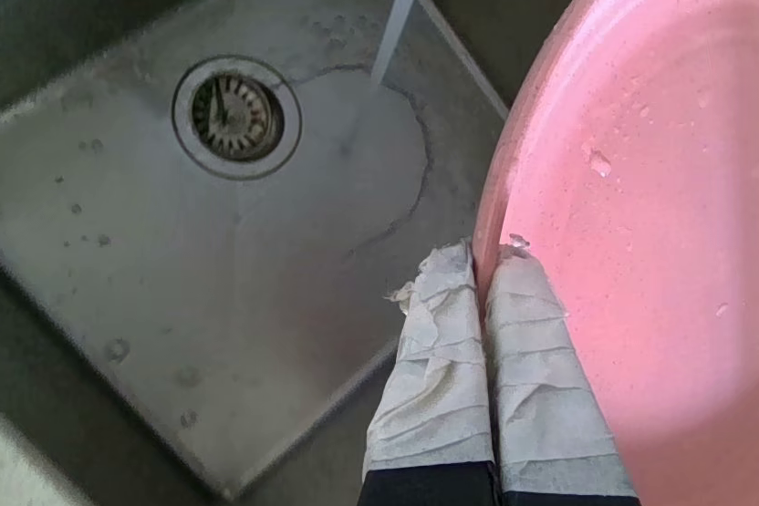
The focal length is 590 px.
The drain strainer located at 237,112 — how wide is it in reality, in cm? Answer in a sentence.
It measures about 11.8 cm.

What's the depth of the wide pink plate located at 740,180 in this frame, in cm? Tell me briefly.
Maybe 18.3 cm.

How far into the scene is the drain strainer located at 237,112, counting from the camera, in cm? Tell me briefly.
Roughly 56.8 cm.

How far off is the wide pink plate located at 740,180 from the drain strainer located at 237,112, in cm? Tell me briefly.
Roughly 49.1 cm in a straight line.

